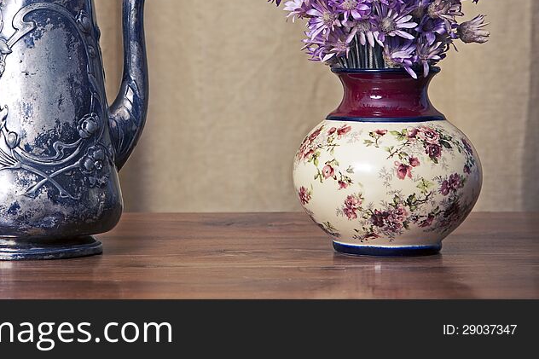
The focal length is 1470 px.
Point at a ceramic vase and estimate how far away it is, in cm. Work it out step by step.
Location: (386, 168)
Endpoints: (361, 71), (410, 255)
Apparent size = √((410 - 361)² + (255 - 71)²) = 190 px
Physical size ≈ 13.2 cm
Distance from the camera = focal length × physical size / apparent size = 1470 × 13.2 / 190 = 102.1 cm
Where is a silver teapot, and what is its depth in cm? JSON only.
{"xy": [26, 105], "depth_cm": 100.3}
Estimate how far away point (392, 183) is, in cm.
99.7
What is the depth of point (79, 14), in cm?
103.3
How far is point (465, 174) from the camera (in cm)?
101.1
